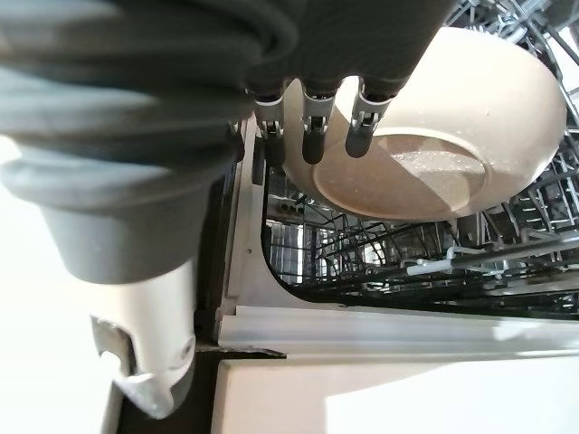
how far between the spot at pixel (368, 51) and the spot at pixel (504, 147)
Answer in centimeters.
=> As the crow flies, the spot at pixel (368, 51) to the spot at pixel (504, 147) is 18cm.
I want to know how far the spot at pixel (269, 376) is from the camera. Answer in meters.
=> The depth of the spot at pixel (269, 376) is 0.11m.
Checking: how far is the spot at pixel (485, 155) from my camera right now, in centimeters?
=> From the viewpoint of this photo, the spot at pixel (485, 155) is 20cm away.
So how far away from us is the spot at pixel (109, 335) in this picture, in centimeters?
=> Relative to the camera, the spot at pixel (109, 335) sits at a depth of 7cm.
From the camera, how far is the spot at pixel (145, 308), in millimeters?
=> The estimated depth of the spot at pixel (145, 308) from the camera is 68mm.
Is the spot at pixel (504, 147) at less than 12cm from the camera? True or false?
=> False
